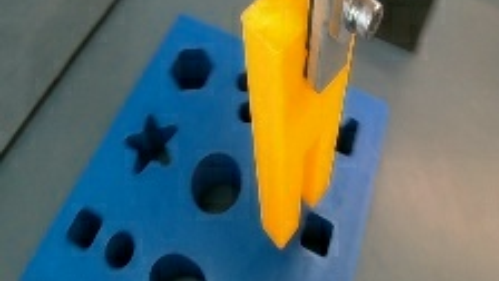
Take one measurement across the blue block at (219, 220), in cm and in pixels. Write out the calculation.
Physical size ≈ 22.6 cm
Edge pixels: (91, 164), (352, 278)
Size in pixels = √((352 − 91)² + (278 − 164)²) = 285 px
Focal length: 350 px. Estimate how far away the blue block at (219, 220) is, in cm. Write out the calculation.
Depth = focal length × physical size ÷ size in pixels = 350 × 22.6 ÷ 285 = 27.8 cm
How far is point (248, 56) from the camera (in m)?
0.142
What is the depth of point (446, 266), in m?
0.317
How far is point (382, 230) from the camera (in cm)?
33.0
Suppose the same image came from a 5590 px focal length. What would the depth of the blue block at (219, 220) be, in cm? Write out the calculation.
Depth = focal length × physical size ÷ size in pixels = 5590 × 22.6 ÷ 285 = 443.3 cm
